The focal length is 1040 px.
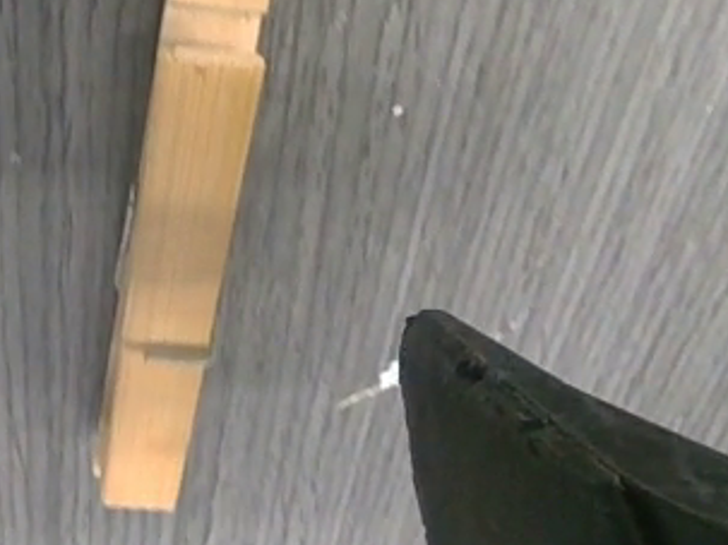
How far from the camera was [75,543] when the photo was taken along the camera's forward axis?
0.208 m

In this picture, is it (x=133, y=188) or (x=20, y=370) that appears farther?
(x=20, y=370)

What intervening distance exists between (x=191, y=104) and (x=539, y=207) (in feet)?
0.210

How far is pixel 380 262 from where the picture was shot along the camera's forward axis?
0.170 meters

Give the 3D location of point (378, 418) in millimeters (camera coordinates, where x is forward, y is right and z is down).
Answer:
(196, 2, 26)

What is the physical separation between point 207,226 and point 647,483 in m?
0.069

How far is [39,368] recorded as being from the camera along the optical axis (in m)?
0.173

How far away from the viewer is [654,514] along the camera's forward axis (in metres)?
0.082

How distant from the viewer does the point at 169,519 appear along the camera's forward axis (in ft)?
0.680

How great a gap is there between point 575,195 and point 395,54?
1.58 inches

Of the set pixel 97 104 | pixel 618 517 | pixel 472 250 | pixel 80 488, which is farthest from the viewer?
pixel 80 488

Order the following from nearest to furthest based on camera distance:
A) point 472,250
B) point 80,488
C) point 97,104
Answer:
1. point 97,104
2. point 472,250
3. point 80,488

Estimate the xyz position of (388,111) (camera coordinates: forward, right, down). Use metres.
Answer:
(0.151, 0.003, -0.023)

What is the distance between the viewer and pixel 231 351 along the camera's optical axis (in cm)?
17.8

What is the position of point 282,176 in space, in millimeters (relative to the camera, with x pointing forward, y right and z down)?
(155, -12, -14)

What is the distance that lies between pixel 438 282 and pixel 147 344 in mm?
50

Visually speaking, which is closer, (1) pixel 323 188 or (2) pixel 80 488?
(1) pixel 323 188

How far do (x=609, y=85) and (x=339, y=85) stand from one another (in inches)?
1.50

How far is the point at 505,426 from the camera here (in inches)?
4.36

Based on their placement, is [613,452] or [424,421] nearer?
[613,452]

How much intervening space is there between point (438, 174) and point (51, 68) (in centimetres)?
6.0

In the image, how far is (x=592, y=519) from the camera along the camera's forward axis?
9.1 centimetres

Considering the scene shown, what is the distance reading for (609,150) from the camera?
0.532 ft
